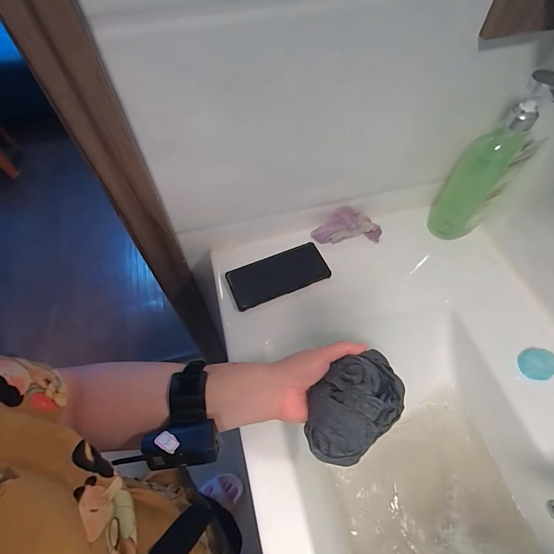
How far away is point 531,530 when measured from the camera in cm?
47.8

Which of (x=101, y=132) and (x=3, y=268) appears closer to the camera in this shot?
(x=101, y=132)

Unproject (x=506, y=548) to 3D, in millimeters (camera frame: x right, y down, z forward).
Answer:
(324, 384, 473)

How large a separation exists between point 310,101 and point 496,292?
0.467 m

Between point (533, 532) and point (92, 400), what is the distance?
61.7cm

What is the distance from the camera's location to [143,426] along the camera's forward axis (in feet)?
1.092

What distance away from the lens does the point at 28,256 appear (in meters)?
1.844

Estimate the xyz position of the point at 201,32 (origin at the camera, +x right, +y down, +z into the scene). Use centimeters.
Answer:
(-7.6, -24.4, 33.2)

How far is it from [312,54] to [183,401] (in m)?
0.423

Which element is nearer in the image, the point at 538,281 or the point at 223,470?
the point at 538,281

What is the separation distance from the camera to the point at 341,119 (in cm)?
50.8

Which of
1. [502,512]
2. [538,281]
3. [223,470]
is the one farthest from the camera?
[223,470]

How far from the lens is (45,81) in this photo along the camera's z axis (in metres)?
0.314

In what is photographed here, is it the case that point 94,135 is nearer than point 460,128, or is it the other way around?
point 94,135

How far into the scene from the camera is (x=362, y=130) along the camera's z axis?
0.531m

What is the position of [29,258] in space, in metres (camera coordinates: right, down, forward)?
(-1.365, -0.103, 1.841)

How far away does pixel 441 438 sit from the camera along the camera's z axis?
1.785ft

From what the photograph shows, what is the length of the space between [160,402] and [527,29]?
24.30 inches

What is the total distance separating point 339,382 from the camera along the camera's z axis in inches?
14.46

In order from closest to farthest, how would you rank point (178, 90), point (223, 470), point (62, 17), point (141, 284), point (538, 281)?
1. point (62, 17)
2. point (178, 90)
3. point (538, 281)
4. point (223, 470)
5. point (141, 284)

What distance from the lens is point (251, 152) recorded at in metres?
0.467

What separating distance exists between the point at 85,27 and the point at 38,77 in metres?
0.070

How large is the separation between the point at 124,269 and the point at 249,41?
161.5 cm
